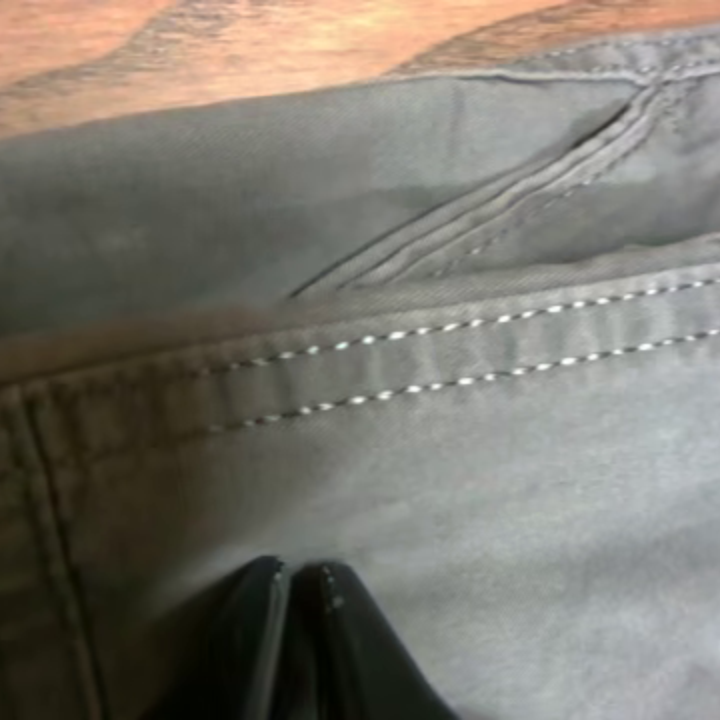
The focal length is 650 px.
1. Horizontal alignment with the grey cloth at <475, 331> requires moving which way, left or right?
Right for the grey cloth at <475, 331>.
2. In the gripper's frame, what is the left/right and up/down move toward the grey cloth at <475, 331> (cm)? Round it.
You'd move 3 cm right and 3 cm up.
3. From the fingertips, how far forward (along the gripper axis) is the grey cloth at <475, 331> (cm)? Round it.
About 4 cm along the axis.
